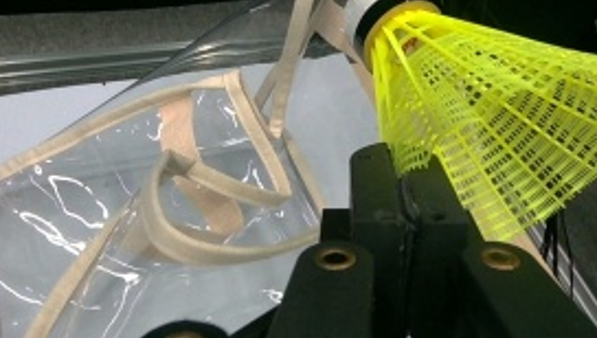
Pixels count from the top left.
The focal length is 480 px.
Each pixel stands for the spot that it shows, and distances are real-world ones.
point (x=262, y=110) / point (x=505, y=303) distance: 32.9 cm
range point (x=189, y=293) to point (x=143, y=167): 11.2 cm
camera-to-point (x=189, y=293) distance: 35.4 cm
